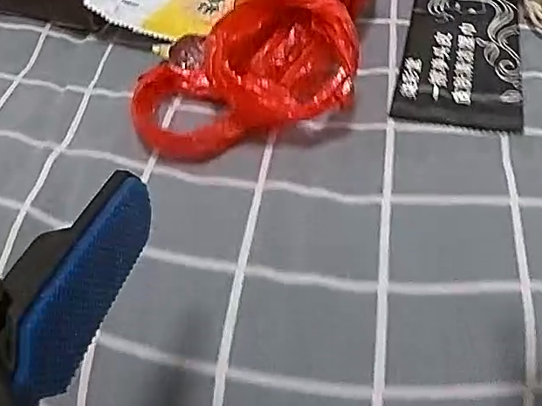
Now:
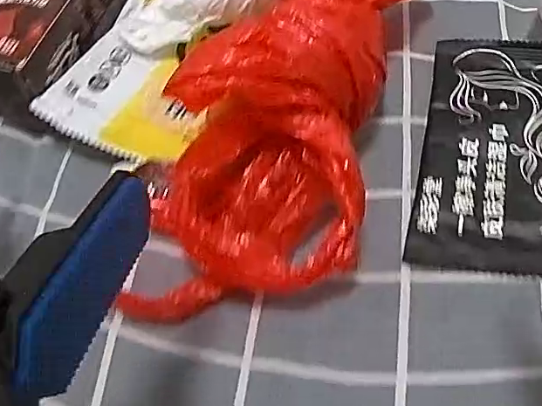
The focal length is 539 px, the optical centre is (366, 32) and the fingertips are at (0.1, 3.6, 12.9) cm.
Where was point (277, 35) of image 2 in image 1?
out of view
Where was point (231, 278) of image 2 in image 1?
[252, 113]
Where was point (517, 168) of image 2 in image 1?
[482, 56]
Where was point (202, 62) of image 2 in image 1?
out of view
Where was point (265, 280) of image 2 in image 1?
[280, 112]
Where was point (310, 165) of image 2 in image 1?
[317, 32]
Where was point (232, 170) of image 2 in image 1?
[254, 41]
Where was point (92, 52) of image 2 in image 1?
out of view
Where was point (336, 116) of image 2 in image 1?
out of view
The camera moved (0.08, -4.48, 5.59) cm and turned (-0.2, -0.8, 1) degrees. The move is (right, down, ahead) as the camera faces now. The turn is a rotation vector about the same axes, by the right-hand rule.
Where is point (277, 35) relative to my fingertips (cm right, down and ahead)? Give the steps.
In image 1: out of view, so can't triangulate
Depth ≈ 18.4 cm
Right of the camera = (x - centre x) · depth / focal length = (277 - 366) · 18.4 / 539 = -3.0 cm
Down from the camera = (y - centre y) · depth / focal length = (35 - 32) · 18.4 / 539 = 0.1 cm
From the fingertips = (right, down, depth) - fingertips = (-3.0, 0.1, 18.4) - (0.1, 3.6, 12.9) = (-3.1, -3.5, 5.5) cm
If I closed now, would that point be between the fingertips? no
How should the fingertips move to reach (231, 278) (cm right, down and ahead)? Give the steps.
In image 1: (252, 113)
Lens distortion: too large to triangulate
Depth ≈ 15.0 cm
Right of the camera ≈ -4.2 cm
Down from the camera ≈ 7.6 cm
From the fingertips = (right, down, depth) - fingertips = (-4.2, 7.6, 15.0) - (0.1, 3.6, 12.9) = (-4.3, 4.0, 2.1) cm
If I closed now, would that point be between the fingertips? no
